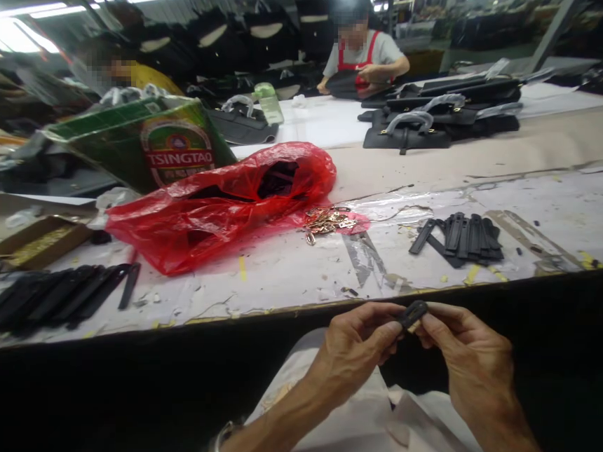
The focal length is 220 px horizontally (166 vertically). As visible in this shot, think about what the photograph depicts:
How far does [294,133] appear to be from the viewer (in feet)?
3.19

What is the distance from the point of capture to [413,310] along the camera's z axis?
24.5 centimetres

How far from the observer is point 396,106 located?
2.480 ft

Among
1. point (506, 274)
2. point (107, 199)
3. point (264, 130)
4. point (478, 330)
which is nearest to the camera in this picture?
point (478, 330)

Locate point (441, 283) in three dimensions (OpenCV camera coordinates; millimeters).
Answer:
(231, 126, 346)

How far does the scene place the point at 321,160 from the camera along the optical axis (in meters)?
0.52

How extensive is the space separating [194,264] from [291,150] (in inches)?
14.97

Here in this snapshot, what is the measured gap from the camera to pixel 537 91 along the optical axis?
0.83 meters

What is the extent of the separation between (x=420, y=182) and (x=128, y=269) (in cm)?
72.2

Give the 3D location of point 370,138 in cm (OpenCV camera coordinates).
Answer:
(24.9, -42.0, 75.5)

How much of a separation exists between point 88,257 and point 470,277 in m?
0.77

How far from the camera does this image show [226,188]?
48.3cm

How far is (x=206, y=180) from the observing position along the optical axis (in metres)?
0.49

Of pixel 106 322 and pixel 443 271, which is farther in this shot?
pixel 106 322

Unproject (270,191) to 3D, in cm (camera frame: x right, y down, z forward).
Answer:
(-8.1, -12.9, 62.3)

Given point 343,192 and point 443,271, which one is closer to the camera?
point 443,271

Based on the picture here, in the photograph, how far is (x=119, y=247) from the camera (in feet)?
1.90

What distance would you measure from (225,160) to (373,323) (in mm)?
680

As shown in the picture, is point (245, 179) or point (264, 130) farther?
point (264, 130)

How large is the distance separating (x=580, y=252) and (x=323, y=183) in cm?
52.2

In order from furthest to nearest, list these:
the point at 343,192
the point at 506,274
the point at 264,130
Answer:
the point at 264,130, the point at 343,192, the point at 506,274

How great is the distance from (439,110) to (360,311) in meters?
0.87

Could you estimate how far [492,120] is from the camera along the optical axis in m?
0.64
